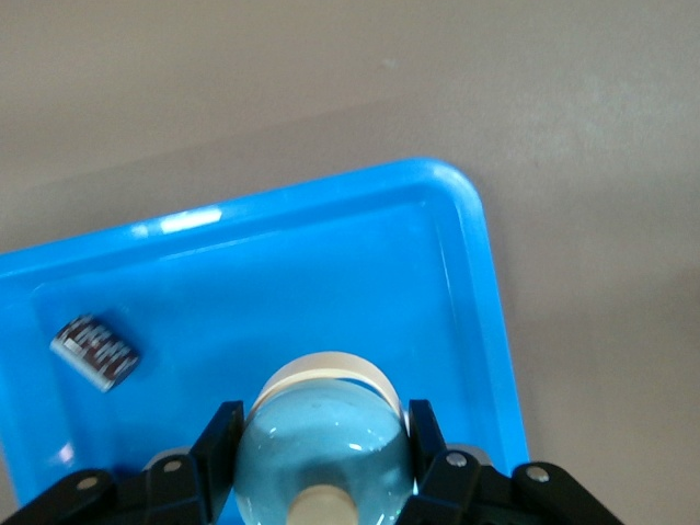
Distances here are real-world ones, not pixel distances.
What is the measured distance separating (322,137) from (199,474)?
0.21 m

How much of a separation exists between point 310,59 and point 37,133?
19.0 centimetres

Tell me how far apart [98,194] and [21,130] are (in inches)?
2.62

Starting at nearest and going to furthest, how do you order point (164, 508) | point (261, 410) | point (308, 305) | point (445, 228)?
point (164, 508), point (261, 410), point (445, 228), point (308, 305)

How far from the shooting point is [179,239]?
25.3cm

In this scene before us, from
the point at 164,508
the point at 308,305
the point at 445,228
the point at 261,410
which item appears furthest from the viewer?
the point at 308,305

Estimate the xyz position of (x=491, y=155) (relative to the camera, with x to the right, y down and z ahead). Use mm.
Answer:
(87, -66, 261)

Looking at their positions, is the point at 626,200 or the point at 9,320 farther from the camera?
the point at 9,320

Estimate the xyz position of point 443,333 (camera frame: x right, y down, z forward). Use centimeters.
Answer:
(6.0, 4.6, 27.3)

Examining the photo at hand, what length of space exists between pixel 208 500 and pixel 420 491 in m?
0.06

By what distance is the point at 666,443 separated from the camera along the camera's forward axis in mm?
272

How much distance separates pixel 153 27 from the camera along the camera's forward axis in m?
0.27

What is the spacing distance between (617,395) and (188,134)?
0.33 metres

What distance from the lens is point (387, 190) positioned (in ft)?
0.79

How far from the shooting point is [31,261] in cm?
25.7

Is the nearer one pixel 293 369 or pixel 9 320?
pixel 293 369

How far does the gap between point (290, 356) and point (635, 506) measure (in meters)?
0.25

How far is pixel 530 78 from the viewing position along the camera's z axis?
253mm

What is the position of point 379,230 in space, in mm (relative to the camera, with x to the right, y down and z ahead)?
(19, -20, 269)

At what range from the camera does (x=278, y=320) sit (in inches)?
11.11

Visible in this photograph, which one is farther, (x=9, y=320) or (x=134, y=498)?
(x=9, y=320)

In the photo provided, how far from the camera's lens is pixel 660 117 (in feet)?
0.82

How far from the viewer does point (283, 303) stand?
11.04 inches
